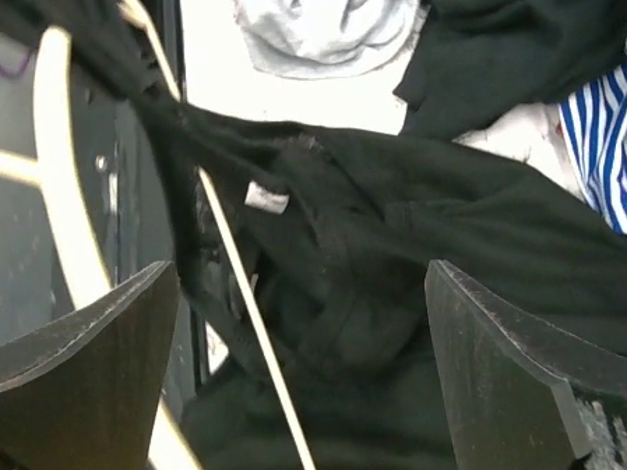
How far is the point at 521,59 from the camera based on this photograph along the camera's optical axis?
1.013 feet

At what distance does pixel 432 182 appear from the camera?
35.2 cm

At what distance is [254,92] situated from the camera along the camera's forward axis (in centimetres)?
44.7

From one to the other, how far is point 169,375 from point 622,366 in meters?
0.36

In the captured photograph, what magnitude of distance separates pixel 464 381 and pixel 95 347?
7.0 centimetres

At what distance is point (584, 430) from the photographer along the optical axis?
0.196ft

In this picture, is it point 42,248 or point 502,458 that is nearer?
point 502,458

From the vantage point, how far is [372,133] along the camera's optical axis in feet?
1.23

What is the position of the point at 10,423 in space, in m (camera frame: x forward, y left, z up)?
(0.070, 0.038, -0.024)

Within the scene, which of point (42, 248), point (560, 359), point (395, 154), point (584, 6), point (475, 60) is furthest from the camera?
point (42, 248)

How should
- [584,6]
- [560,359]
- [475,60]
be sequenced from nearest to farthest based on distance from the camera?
[560,359] → [584,6] → [475,60]

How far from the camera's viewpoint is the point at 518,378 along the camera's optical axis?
0.08 m

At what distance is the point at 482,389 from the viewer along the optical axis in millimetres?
98

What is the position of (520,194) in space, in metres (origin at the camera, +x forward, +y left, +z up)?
(0.324, -0.124, 0.024)

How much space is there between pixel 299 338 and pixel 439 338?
20.8 centimetres

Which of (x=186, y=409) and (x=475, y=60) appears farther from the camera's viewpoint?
(x=186, y=409)

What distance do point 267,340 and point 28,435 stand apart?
26.0cm

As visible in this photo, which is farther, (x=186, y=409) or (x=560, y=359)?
(x=186, y=409)

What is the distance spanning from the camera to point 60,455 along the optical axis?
84 millimetres

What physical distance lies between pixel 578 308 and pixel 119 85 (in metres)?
0.27

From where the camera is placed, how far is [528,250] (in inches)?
12.28

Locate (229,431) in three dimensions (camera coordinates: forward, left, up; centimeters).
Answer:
(34.0, 5.1, -11.9)

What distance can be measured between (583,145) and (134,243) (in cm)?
33.2
